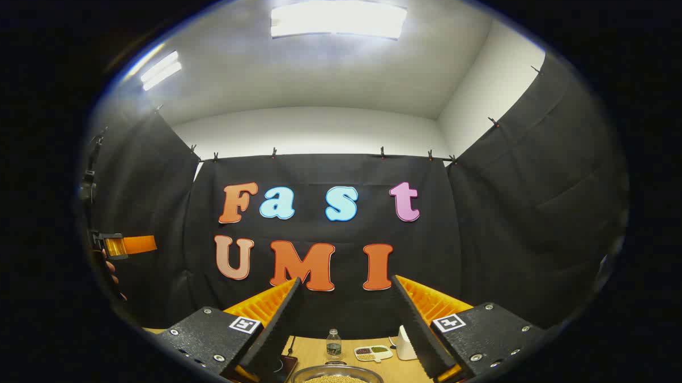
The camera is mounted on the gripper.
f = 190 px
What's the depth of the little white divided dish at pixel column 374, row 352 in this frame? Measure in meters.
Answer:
About 0.485 m from the camera.
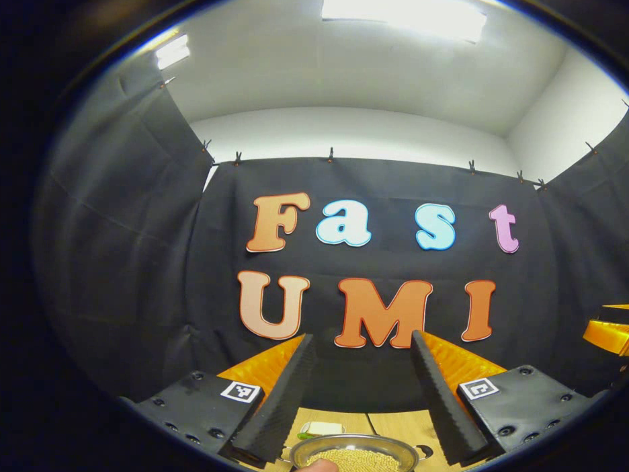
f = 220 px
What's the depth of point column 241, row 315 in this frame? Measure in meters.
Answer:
About 0.752 m from the camera.
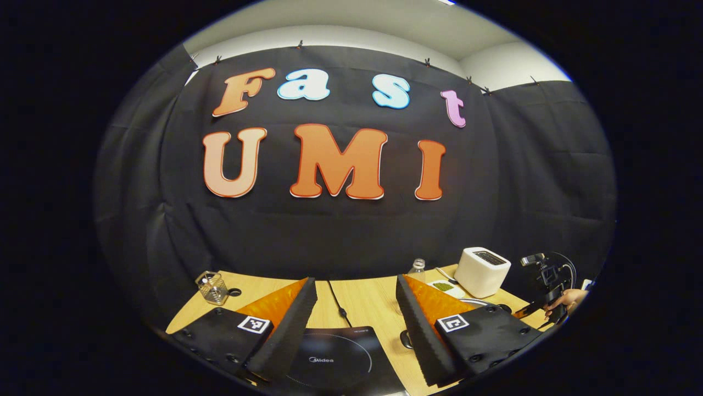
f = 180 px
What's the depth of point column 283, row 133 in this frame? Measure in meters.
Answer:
About 0.548 m from the camera.
